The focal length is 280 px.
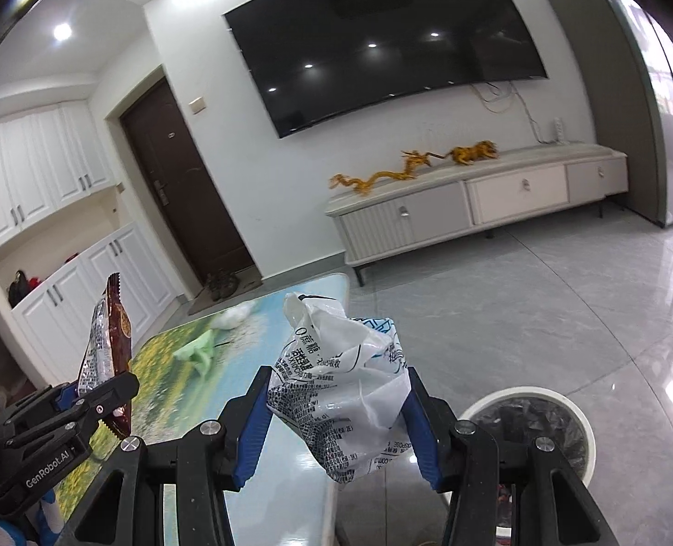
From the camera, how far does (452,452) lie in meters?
0.062

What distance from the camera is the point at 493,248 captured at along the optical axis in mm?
1232

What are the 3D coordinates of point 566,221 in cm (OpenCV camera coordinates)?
(127.1, -33.0, 117.8)

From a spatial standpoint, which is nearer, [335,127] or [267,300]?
[267,300]

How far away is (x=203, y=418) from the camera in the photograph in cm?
29.4

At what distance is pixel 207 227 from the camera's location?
2302 mm

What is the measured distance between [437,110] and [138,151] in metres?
2.473

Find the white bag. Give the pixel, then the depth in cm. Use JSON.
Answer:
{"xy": [346, 386], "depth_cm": 9.1}

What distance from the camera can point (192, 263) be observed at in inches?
97.63

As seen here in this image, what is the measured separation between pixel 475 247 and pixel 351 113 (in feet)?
3.004

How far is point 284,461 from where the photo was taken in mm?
210

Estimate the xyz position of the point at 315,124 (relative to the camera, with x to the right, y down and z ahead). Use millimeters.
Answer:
(-100, -744, 1269)

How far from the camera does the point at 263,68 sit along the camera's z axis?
3.669ft

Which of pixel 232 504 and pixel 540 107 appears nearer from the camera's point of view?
pixel 232 504

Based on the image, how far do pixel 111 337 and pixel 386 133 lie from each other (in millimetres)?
1453

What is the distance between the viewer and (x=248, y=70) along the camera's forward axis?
47.00 inches

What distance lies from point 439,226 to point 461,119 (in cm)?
63.4
